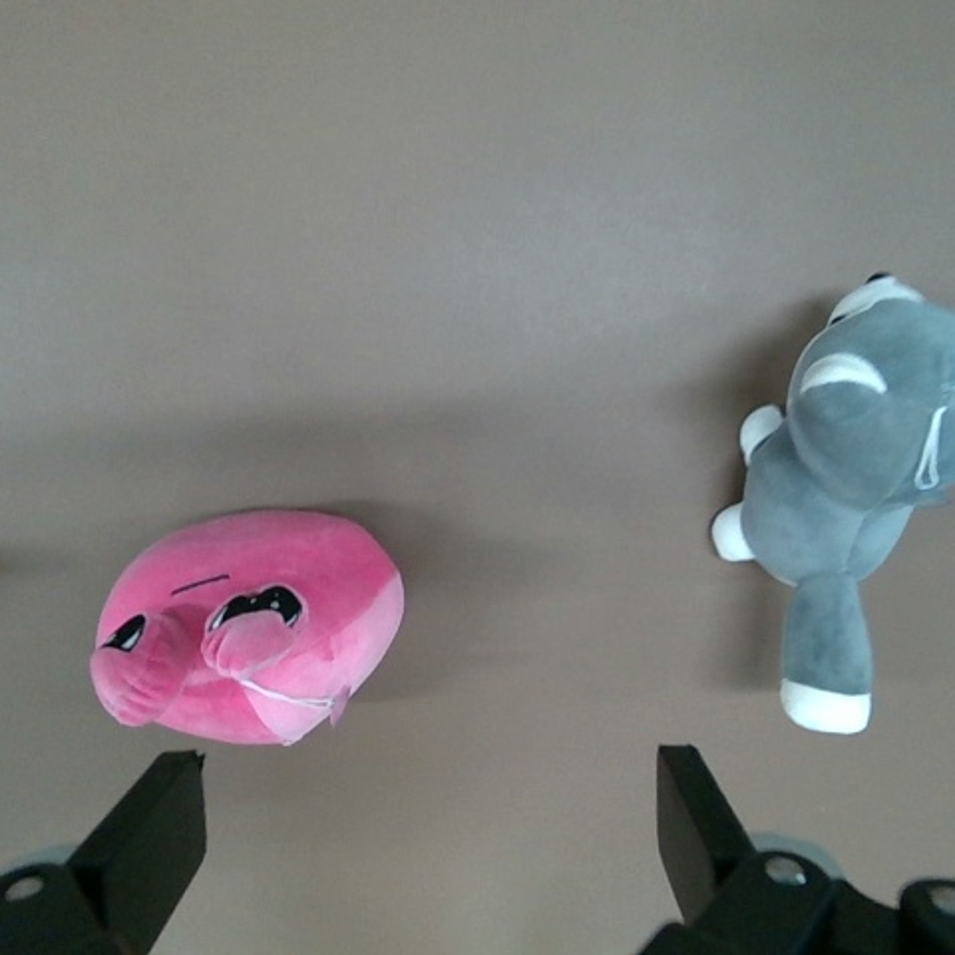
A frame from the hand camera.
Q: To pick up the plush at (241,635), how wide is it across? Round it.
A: About 17 centimetres across.
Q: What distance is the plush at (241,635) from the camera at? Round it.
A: The plush at (241,635) sits about 37 centimetres away.
